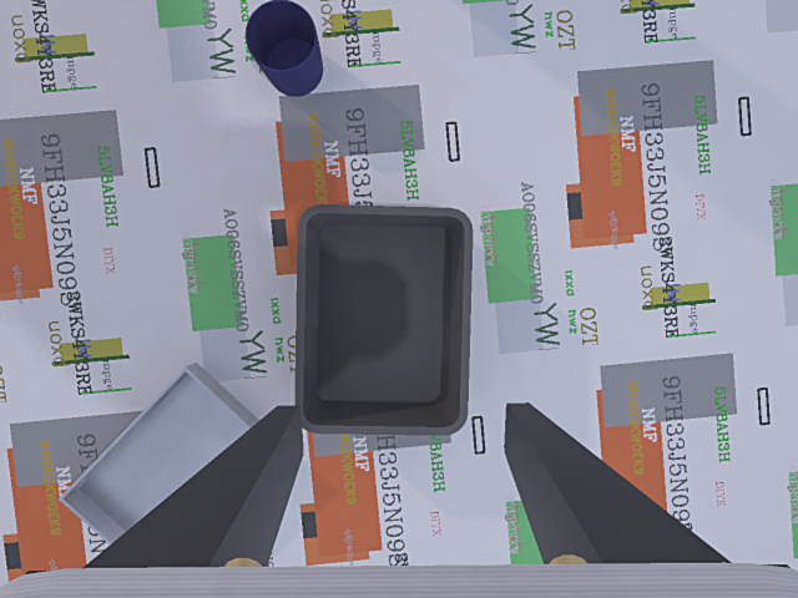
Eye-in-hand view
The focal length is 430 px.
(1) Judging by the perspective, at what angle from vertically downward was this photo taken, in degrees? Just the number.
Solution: 2
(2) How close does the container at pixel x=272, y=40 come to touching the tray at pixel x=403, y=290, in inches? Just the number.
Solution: 3.2
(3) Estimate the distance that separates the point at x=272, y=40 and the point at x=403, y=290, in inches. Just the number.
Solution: 7.1
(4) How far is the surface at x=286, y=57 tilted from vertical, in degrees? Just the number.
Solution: 90
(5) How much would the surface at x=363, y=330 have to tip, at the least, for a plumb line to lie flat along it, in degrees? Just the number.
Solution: 90
